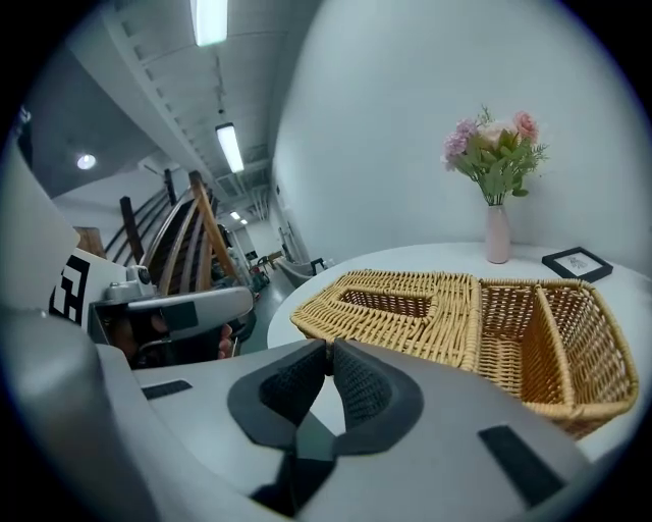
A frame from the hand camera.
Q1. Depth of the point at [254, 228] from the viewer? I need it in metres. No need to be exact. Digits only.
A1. 4.26

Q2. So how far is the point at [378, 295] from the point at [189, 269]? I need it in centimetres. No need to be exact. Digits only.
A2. 158

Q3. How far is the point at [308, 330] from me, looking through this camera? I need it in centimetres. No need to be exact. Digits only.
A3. 17

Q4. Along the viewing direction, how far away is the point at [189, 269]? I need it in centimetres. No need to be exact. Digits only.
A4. 110

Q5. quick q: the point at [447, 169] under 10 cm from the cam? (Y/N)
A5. N

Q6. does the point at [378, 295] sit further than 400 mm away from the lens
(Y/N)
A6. N

